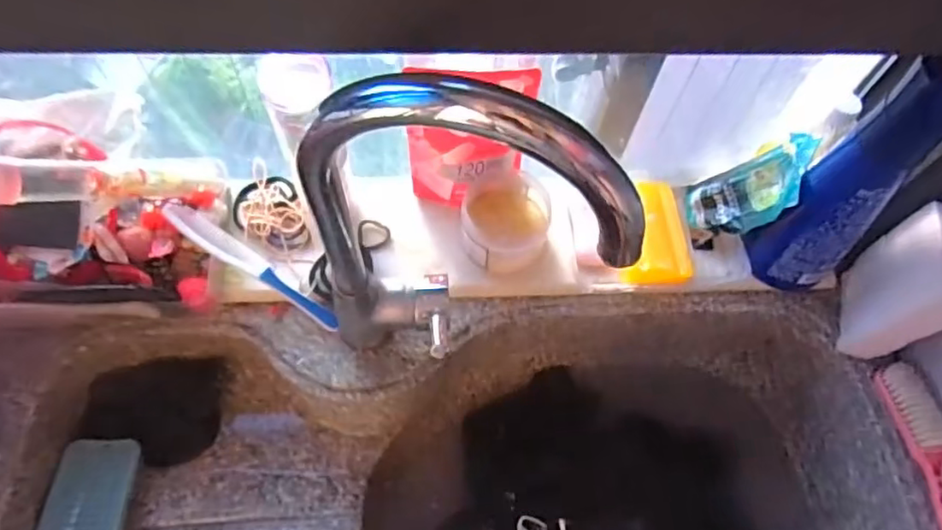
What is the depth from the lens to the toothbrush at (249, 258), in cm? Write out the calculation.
Edge pixels: (163, 204), (337, 325)
True size parallel to the image plane ≈ 19.2 cm
Size in pixels = √((337 - 163)² + (325 - 204)²) = 212 px
Focal length ≈ 610 px
Depth = focal length × true size / size in pixels = 610 × 19.2 / 212 = 55.2 cm
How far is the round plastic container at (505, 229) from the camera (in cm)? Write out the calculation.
Edge pixels: (505, 173), (505, 273)
True size parallel to the image plane ≈ 9.6 cm
Size in pixels = 273 - 173 = 100 px
Depth = focal length × true size / size in pixels = 610 × 9.6 / 100 = 58.6 cm
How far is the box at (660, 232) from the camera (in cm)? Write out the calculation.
Edge pixels: (655, 181), (655, 285)
True size parallel to the image plane ≈ 10.1 cm
Size in pixels = 285 - 181 = 104 px
Depth = focal length × true size / size in pixels = 610 × 10.1 / 104 = 59.2 cm
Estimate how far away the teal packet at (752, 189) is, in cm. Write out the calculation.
Edge pixels: (684, 210), (821, 141)
True size parallel to the image plane ≈ 14.4 cm
Size in pixels = √((821 - 684)² + (210 - 141)²) = 153 px
Depth = focal length × true size / size in pixels = 610 × 14.4 / 153 = 57.4 cm
